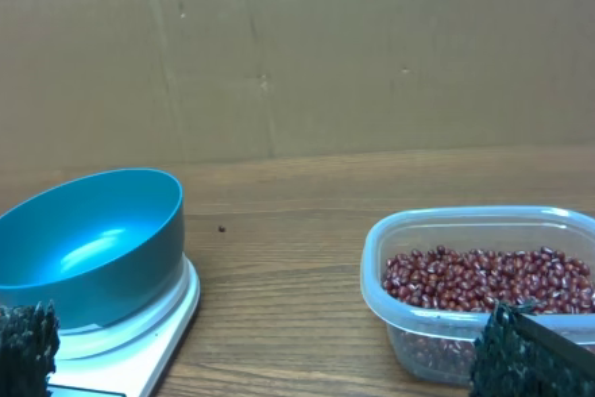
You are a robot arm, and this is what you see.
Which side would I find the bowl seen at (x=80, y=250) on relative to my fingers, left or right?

Left.

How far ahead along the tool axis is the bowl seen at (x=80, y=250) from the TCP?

266 mm.

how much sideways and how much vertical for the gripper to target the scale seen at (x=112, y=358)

116 mm to the left, 183 mm down.

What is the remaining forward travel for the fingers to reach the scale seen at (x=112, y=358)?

155 mm.

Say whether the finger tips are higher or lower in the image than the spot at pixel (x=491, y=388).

Higher.

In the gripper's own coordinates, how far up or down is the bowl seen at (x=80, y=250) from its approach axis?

168 mm down.

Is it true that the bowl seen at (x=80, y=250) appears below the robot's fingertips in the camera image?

No.

